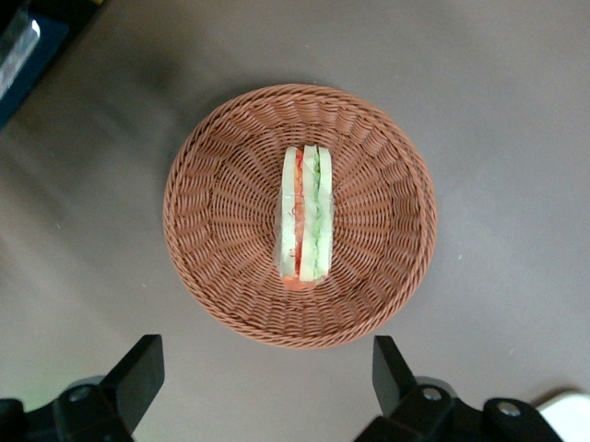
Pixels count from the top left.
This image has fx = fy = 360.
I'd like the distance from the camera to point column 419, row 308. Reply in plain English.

Point column 419, row 308 is at a depth of 45.4 centimetres.

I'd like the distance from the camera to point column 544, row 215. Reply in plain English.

Point column 544, row 215 is at a depth of 40.8 centimetres.

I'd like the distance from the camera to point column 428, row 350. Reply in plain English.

Point column 428, row 350 is at a depth of 46.9 centimetres.

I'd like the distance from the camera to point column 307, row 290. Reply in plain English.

Point column 307, row 290 is at a depth of 44.4 centimetres.

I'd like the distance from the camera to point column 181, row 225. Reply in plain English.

Point column 181, row 225 is at a depth of 40.4 centimetres.

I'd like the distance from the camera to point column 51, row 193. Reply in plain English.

Point column 51, row 193 is at a depth of 45.7 centimetres.

